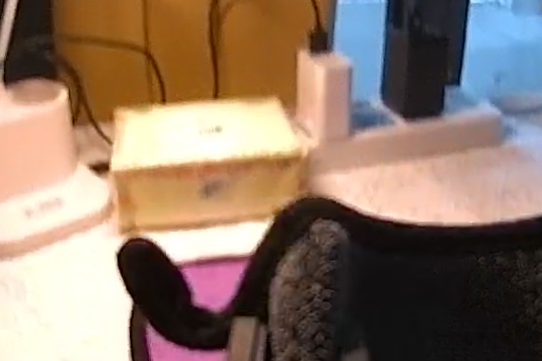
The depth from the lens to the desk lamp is 0.39 m.
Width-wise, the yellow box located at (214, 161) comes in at 0.12 m.
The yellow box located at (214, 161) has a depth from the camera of 0.37 m.
